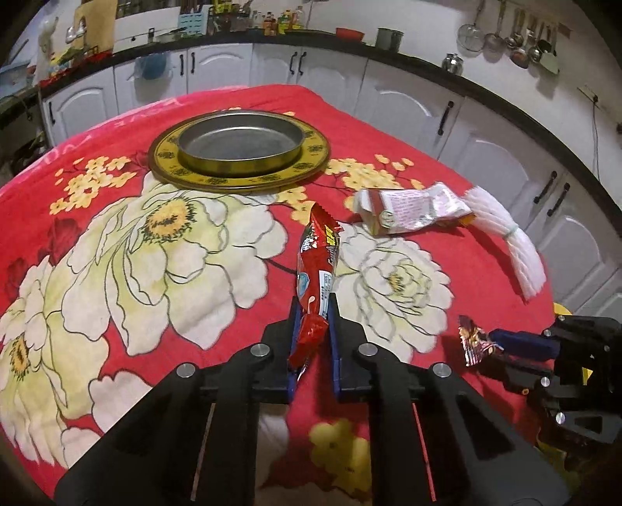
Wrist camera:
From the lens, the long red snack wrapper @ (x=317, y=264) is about 0.121 metres away.
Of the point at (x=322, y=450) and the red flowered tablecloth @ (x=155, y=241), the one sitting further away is the red flowered tablecloth @ (x=155, y=241).
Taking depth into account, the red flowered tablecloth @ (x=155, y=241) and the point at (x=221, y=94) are 0.373 metres apart.
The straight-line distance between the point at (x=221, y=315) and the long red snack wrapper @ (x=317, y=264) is 0.057 metres.
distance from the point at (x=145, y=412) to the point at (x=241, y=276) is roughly 0.094 metres
